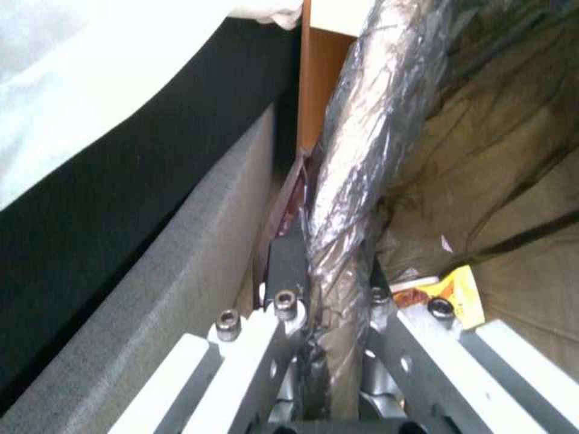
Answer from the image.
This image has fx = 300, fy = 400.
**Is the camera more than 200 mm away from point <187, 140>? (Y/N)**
Y

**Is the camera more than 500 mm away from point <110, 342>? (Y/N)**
N

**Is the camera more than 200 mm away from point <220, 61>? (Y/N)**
Y

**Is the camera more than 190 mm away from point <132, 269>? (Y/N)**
Y

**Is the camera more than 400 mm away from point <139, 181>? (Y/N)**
N

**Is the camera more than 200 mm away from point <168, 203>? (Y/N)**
Y

